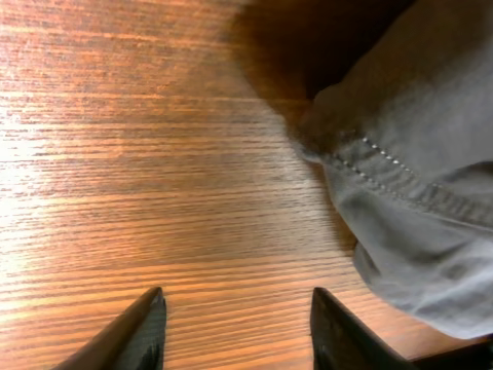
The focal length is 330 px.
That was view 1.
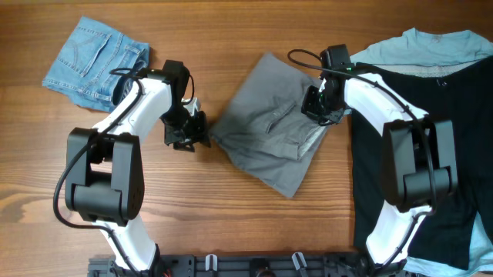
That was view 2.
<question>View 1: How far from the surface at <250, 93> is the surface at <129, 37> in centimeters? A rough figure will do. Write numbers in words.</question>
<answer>Three centimetres.</answer>
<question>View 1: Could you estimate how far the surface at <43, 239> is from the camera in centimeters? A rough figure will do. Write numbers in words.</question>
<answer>Eleven centimetres.</answer>
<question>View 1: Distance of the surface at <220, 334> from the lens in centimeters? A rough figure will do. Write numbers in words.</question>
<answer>Nineteen centimetres.</answer>
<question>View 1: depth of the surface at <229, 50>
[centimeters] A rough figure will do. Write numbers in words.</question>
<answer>Eight centimetres.</answer>
